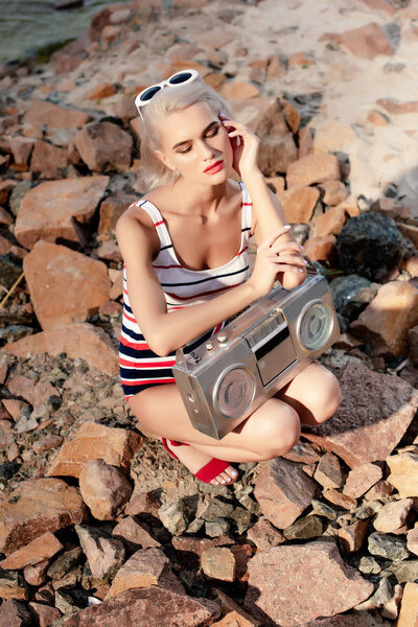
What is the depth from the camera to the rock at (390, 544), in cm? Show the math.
Edges: (367, 544), (409, 554)
True size parallel to the image plane ≈ 12.6 cm
Size in pixels = √((409 - 367)² + (554 - 544)²) = 43 px
Focal length ≈ 650 px
Depth = focal length × true size / size in pixels = 650 × 12.6 / 43 = 190.5 cm
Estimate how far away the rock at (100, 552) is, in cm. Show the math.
Edges: (85, 525), (105, 579)
True size parallel to the image plane ≈ 17.4 cm
Size in pixels = √((105 - 85)² + (579 - 525)²) = 58 px
Depth = focal length × true size / size in pixels = 650 × 17.4 / 58 = 195.0 cm
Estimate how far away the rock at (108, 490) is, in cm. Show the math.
Edges: (101, 459), (101, 521)
True size parallel to the image plane ≈ 20.2 cm
Size in pixels = 521 - 459 = 62 px
Depth = focal length × true size / size in pixels = 650 × 20.2 / 62 = 211.8 cm
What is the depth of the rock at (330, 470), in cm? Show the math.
Edges: (328, 452), (328, 489)
True size parallel to the image plane ≈ 12.1 cm
Size in pixels = 489 - 452 = 37 px
Depth = focal length × true size / size in pixels = 650 × 12.1 / 37 = 212.6 cm
